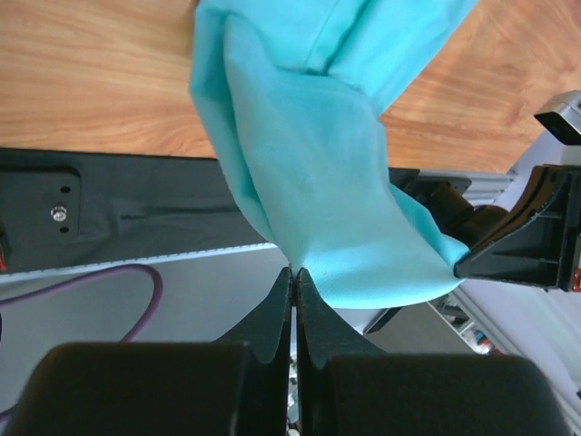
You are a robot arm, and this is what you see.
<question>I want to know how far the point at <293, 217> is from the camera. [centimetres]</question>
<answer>19.2 cm.</answer>
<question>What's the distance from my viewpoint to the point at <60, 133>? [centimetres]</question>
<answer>23.6 cm.</answer>
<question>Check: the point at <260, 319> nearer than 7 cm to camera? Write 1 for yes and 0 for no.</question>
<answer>0</answer>
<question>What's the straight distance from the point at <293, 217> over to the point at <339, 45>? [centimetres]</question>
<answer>17.6 cm.</answer>
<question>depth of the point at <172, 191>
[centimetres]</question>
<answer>31.7 cm.</answer>
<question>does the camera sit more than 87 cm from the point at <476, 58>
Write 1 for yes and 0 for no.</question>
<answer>0</answer>
